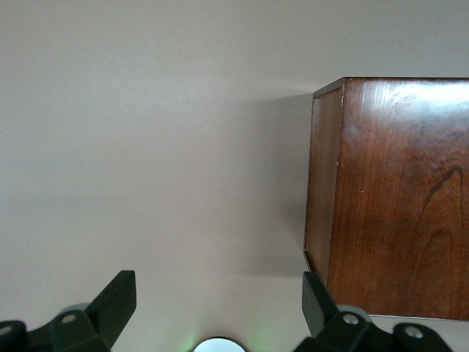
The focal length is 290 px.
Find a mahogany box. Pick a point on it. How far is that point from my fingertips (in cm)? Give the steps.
Where the fingertips would meet: at (219, 286), depth: about 16.4 cm
Mahogany box: at (388, 198), depth: about 38.8 cm
Ahead = object depth - fingertip depth = 38.8 - 16.4 = 22.4 cm
Right of the fingertips: about 21.9 cm
Down from the fingertips: about -3.6 cm
Straight-line distance = sqrt(ahead^2 + right^2 + down^2) = sqrt(22.4^2 + 21.9^2 + (-3.6)^2) = 31.5 cm
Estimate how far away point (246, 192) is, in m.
0.62
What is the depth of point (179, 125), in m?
0.60
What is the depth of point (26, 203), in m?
0.66
